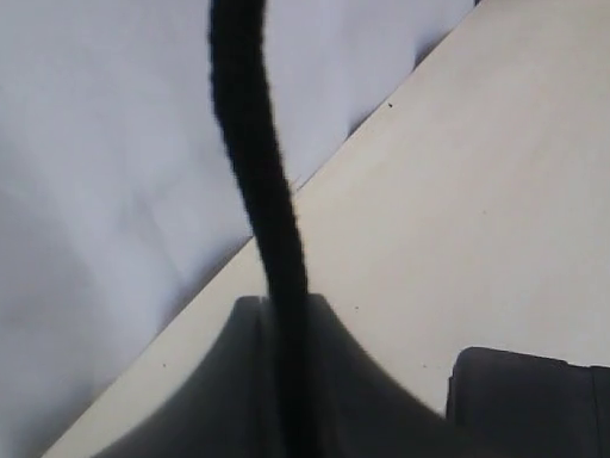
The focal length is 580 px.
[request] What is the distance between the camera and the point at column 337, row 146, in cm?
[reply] About 62.3cm
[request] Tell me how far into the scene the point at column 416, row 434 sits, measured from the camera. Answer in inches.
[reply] About 2.7in
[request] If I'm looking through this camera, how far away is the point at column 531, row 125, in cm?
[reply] About 60.2cm
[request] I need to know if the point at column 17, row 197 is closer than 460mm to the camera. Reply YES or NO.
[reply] YES
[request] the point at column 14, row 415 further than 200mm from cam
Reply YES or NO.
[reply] YES
